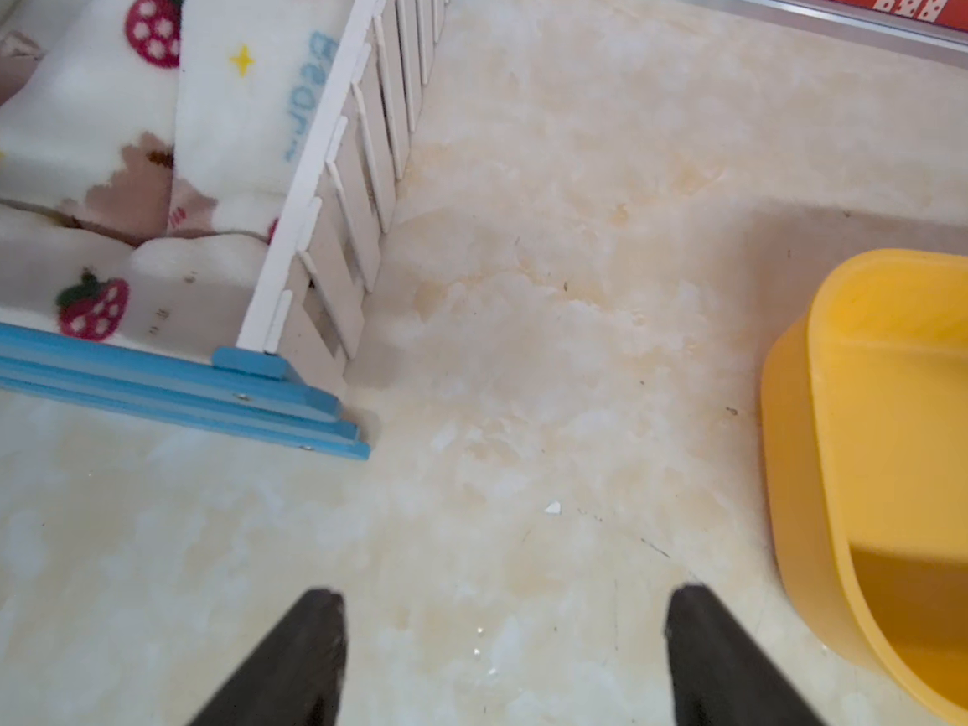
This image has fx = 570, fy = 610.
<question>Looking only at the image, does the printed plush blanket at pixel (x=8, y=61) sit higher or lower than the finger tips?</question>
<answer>higher</answer>
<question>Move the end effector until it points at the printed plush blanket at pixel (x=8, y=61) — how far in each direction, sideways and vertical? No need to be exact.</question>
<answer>24 cm to the left, then 6 cm up</answer>
